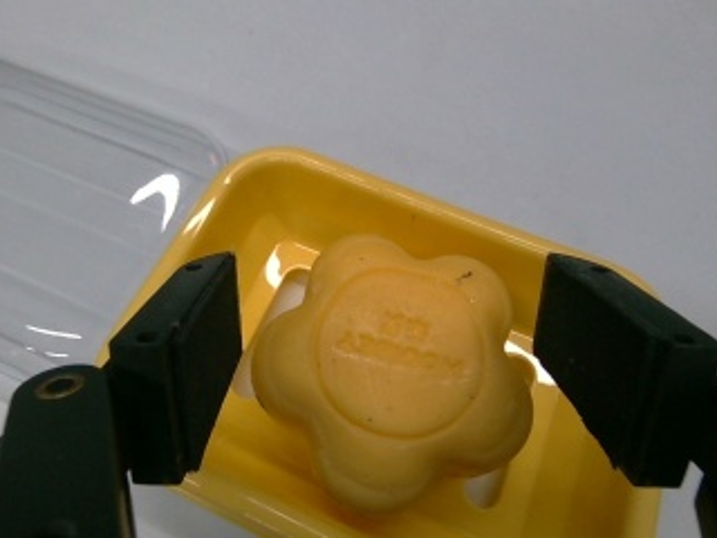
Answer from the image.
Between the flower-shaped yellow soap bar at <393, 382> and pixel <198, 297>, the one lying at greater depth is the flower-shaped yellow soap bar at <393, 382>.
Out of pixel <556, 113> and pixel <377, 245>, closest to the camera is pixel <377, 245>.
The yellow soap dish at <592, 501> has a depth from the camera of 11.8 centimeters.
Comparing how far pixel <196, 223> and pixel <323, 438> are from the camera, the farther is pixel <196, 223>.
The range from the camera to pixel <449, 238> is 13.5 centimeters.
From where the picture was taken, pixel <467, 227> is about 13.1 centimeters away.
